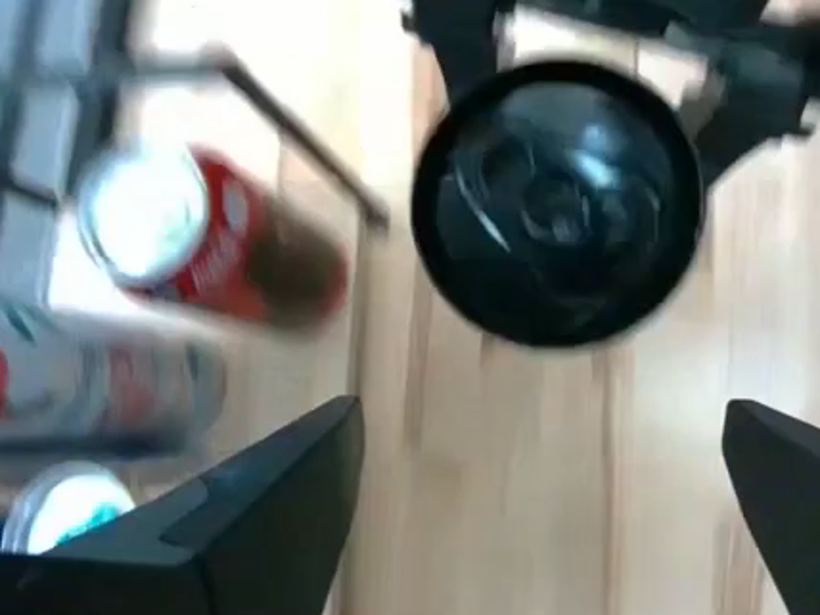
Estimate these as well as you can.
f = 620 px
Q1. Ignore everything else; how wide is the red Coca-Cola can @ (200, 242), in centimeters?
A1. roughly 5.6 centimeters

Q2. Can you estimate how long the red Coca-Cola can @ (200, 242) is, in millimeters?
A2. Looks like 127 millimeters.

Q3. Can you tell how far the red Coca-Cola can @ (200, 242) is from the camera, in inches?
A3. Estimated at 8.8 inches.

